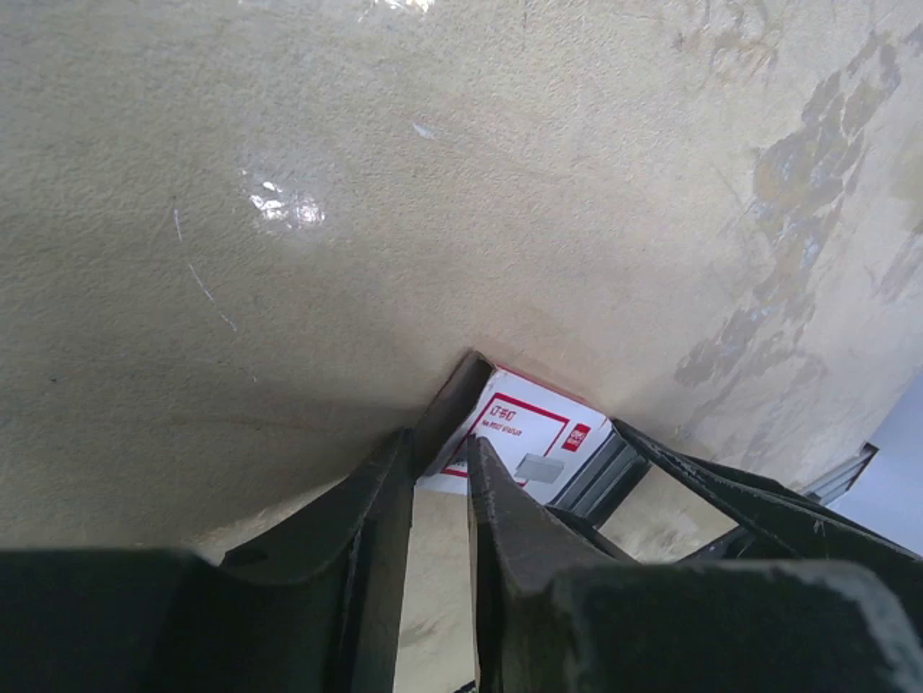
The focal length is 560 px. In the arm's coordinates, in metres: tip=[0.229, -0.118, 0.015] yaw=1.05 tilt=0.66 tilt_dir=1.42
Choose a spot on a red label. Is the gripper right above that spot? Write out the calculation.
Red label: at (579, 433)
Where the gripper would land: (435, 439)
Error right in the image ≈ 0.053 m
Error up in the image ≈ -0.025 m
Image right, in the arm's axes = (cos(yaw), sin(yaw)) = (cos(1.05), sin(1.05)) = (0.498, 0.867)
Image up, in the arm's axes = (-sin(yaw), cos(yaw)) = (-0.867, 0.498)
Move = error right × image right + error up × image up = 0.053 × (0.498, 0.867) + (-0.025) × (-0.867, 0.498) = (0.048, 0.034) m
New position = tip + move = (0.229, -0.118) + (0.048, 0.034) = (0.277, -0.084) m
Distance to move = √(0.048² + 0.034²) = 0.059 m
Lined up (within 0.02 m)? 0.059 ≥ 0.02, so no
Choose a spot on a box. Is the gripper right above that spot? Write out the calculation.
Box: at (542, 432)
Where the gripper would land: (435, 439)
Error right in the image ≈ 0.036 m
Error up in the image ≈ -0.015 m
Image right, in the arm's axes = (cos(yaw), sin(yaw)) = (cos(1.05), sin(1.05)) = (0.498, 0.867)
Image up, in the arm's axes = (-sin(yaw), cos(yaw)) = (-0.867, 0.498)
Move = error right × image right + error up × image up = 0.036 × (0.498, 0.867) + (-0.015) × (-0.867, 0.498) = (0.031, 0.024) m
New position = tip + move = (0.229, -0.118) + (0.031, 0.024) = (0.260, -0.094) m
Distance to move = √(0.031² + 0.024²) = 0.039 m
Lined up (within 0.02 m)? 0.039 ≥ 0.02, so no
